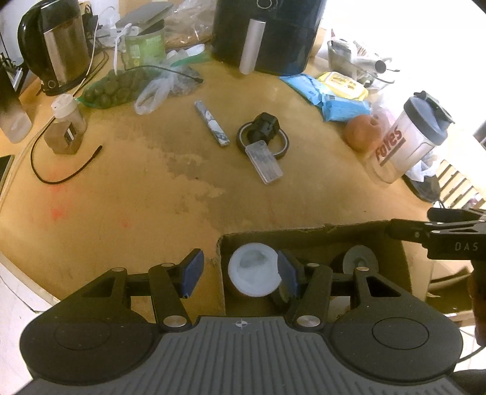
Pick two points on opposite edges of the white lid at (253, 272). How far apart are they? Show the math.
Real size ≈ 5.3 cm
Edges: (249, 243), (257, 297)
Size in the image = √((257 - 249)² + (297 - 243)²) = 55 px
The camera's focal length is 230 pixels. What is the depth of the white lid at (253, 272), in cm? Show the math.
Distance from the camera = focal length · real size / size in the image = 230 · 5.3 / 55 = 22.2 cm
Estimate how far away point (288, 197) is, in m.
0.33
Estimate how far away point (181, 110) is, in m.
0.39
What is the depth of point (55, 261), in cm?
22.8
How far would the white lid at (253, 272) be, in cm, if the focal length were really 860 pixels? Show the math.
Distance from the camera = focal length · real size / size in the image = 860 · 5.3 / 55 = 82.9 cm
